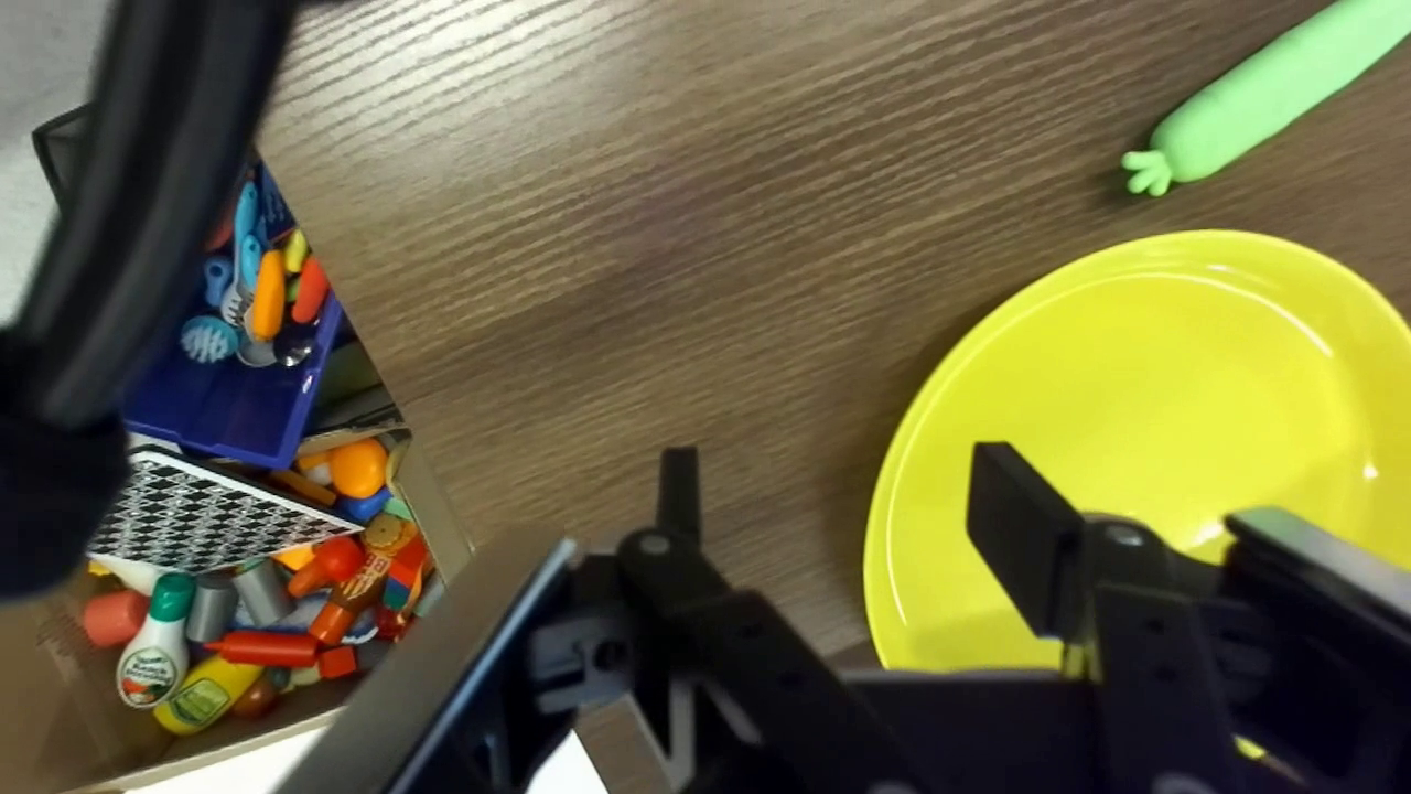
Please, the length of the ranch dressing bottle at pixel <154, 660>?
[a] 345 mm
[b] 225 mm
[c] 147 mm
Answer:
[c] 147 mm
